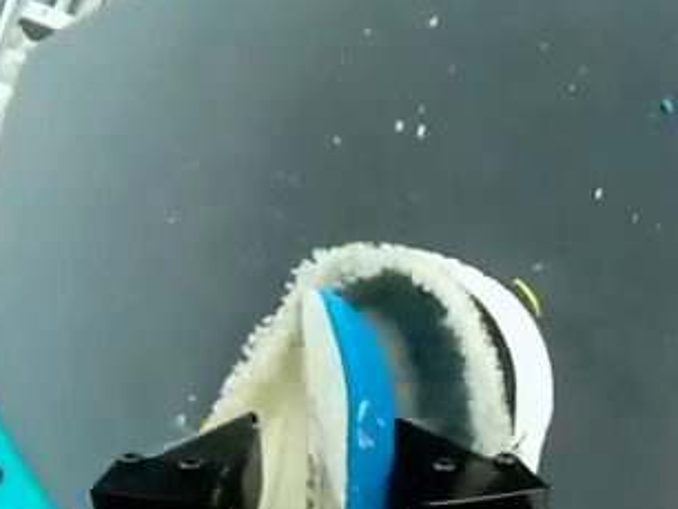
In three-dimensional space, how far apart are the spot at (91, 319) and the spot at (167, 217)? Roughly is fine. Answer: 9 cm
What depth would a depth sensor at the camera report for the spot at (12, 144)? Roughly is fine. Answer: 42 cm
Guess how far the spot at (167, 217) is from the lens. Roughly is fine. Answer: 22 cm
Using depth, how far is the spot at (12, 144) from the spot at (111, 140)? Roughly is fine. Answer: 27 cm
